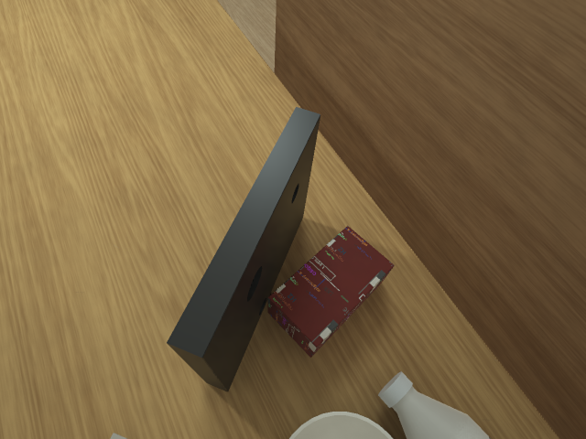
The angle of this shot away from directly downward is 31°.
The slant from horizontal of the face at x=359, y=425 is 57°.
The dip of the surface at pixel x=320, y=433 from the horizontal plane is 45°.
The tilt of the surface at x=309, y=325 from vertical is 90°.
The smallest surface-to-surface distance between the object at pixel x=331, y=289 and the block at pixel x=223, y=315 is 0.2 inches.
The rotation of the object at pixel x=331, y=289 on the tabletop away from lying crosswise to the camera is 45°.
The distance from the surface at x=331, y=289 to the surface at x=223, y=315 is 6.2 inches.
